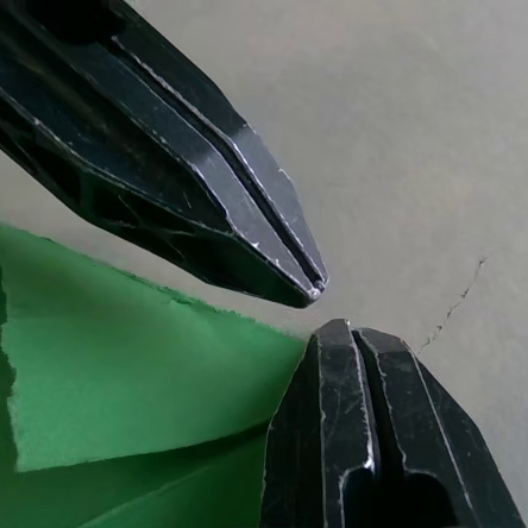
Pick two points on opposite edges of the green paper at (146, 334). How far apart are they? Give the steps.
True size ≈ 4.9 cm
Endpoints: (3, 349), (256, 323)
Apparent size = sqrt((256 - 3)^2 + (349 - 323)^2) = 254 px
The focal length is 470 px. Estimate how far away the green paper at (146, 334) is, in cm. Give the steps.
Distance from the camera = focal length * true size / apparent size = 470 * 4.9 / 254 = 9.1 cm
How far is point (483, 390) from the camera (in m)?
0.095
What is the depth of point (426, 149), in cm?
13.4
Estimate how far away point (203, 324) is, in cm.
10.1
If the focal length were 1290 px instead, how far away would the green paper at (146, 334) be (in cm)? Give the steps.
Distance from the camera = focal length * true size / apparent size = 1290 * 4.9 / 254 = 24.9 cm
